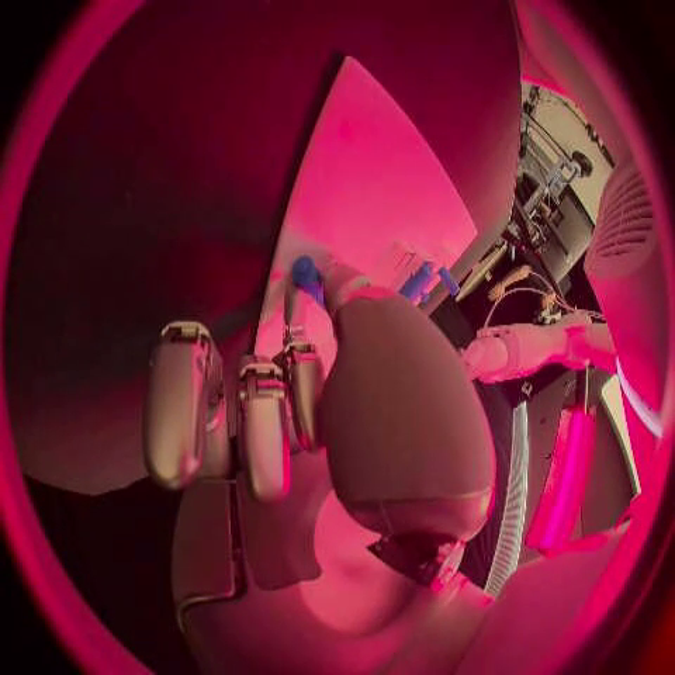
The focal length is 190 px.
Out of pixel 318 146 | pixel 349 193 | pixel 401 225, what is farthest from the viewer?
pixel 401 225

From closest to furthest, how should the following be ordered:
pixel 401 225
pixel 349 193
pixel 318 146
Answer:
pixel 318 146
pixel 349 193
pixel 401 225

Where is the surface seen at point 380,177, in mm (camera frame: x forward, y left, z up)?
(99, -30, 79)

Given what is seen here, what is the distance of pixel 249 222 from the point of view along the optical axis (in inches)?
3.23

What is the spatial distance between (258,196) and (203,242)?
0.032m

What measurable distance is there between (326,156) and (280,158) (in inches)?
0.89

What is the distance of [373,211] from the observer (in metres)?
0.118

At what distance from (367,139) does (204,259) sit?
98 millimetres

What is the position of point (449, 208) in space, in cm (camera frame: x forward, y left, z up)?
(16.6, -12.8, 11.2)

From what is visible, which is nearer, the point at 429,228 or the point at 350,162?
the point at 350,162

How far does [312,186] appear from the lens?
0.274 ft

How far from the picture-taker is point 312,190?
0.279 ft

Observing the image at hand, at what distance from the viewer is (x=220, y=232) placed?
0.250 feet

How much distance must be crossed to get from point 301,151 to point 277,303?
8.5 centimetres

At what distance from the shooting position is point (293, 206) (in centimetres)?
8.6

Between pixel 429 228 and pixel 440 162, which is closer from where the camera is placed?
pixel 440 162

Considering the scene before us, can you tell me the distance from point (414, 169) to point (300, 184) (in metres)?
0.086

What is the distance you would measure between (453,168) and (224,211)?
0.592 ft

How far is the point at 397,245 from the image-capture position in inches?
6.34

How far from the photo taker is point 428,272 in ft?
0.589

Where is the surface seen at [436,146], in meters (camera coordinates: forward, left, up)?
(0.097, -0.075, 0.109)

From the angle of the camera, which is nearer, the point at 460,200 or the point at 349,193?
the point at 349,193

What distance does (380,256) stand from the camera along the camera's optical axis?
0.163 meters
